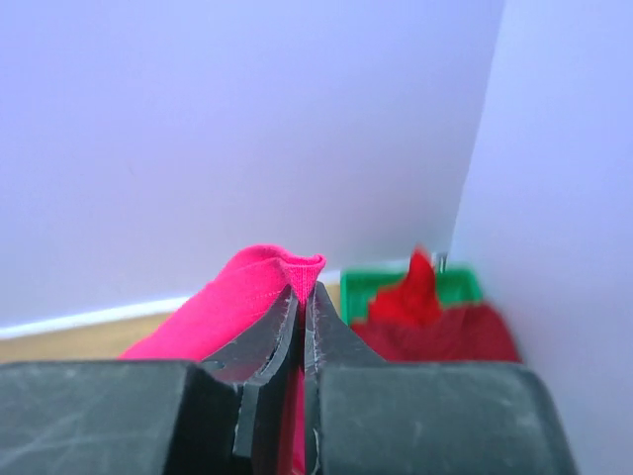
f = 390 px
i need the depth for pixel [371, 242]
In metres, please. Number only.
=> 0.771
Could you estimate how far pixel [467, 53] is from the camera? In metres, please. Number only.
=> 0.530
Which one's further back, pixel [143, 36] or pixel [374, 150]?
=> pixel [374, 150]
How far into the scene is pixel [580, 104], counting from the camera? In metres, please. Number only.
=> 0.394
